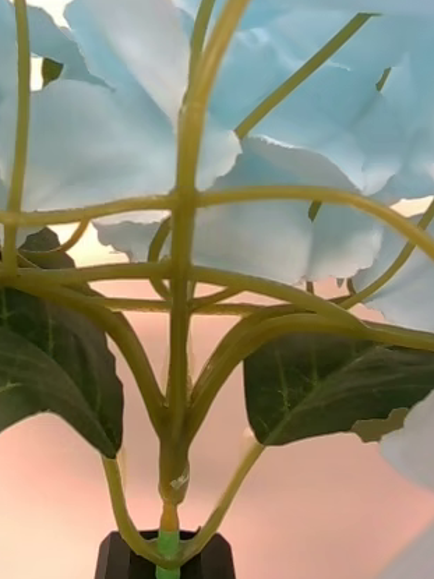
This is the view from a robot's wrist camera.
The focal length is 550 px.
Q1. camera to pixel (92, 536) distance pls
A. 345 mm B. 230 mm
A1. B

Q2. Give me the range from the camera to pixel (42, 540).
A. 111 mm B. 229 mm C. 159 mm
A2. B

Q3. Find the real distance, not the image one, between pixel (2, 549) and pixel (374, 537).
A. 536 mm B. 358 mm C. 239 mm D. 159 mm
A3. D

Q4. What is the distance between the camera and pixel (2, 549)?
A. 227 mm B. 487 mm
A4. A

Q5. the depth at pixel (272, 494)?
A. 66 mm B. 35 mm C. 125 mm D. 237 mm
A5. D

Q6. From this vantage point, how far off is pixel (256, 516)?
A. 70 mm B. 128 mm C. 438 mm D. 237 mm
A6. D

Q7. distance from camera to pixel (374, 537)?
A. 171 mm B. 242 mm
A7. B

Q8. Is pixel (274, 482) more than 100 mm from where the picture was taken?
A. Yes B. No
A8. A

